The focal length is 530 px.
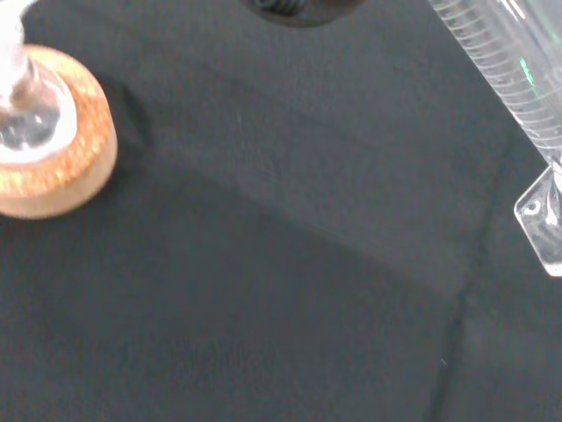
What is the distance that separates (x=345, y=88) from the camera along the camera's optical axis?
400 millimetres

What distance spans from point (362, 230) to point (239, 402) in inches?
5.41

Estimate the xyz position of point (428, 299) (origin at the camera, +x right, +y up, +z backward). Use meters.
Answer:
(0.098, -0.059, -0.363)

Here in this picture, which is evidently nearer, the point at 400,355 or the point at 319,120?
the point at 400,355

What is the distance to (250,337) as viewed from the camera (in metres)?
0.336

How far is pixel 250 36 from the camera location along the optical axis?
0.397m

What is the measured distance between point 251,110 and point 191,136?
0.047 meters

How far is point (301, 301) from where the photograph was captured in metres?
0.348

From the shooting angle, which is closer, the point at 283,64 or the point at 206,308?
the point at 206,308

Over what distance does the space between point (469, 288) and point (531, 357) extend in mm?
60

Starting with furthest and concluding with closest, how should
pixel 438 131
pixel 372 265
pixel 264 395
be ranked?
pixel 438 131, pixel 372 265, pixel 264 395

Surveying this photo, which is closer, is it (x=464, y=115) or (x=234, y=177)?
(x=234, y=177)

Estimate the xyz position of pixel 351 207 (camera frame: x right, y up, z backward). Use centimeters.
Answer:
(4.7, 0.3, -37.3)

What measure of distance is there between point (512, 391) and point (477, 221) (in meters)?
0.115

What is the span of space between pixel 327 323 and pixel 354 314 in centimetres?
1.9

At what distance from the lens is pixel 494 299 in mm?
371

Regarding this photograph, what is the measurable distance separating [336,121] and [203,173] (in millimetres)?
105

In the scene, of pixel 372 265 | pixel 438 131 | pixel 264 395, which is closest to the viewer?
pixel 264 395

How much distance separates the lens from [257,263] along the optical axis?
0.350m

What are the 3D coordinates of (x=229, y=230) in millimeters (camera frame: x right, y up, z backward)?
(-36, -13, -353)

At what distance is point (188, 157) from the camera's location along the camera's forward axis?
0.362 m

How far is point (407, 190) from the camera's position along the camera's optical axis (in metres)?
0.384

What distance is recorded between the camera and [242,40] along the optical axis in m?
0.395
